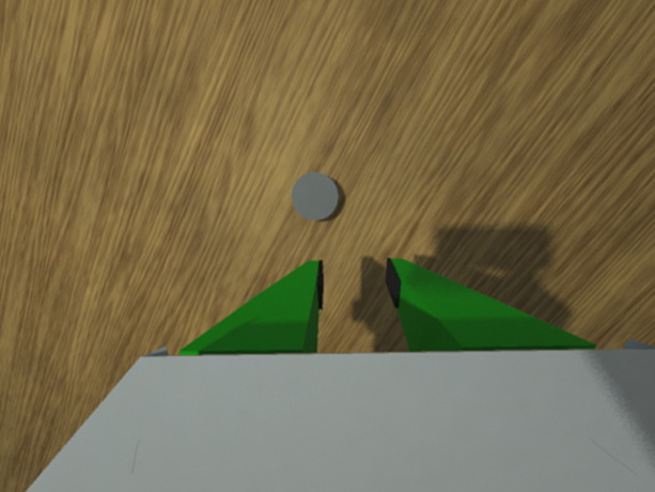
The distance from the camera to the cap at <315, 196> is 7 inches.
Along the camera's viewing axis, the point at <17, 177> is 9 inches out.
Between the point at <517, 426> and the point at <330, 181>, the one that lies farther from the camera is the point at <330, 181>.
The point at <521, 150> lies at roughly 7 inches from the camera.
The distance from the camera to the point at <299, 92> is 7 inches.
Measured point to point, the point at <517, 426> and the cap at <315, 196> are 7 inches apart.
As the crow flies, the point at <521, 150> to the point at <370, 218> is 5 inches.
